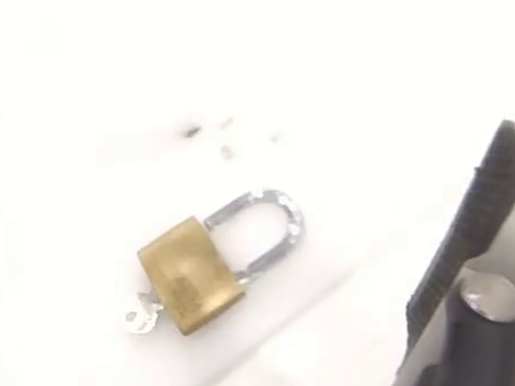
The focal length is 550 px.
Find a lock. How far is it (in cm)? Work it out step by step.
Location: (192, 282)
Opposite edges: (125, 318), (295, 204)
Size in pixels = √((295 - 125)² + (318 - 204)²) = 205 px
Actual size ≈ 9.8 cm
Distance = focal length × actual size / size in pixels = 550 × 9.8 / 205 = 26.3 cm
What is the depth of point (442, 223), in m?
0.24
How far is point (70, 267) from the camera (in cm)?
28.3
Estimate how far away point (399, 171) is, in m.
0.26
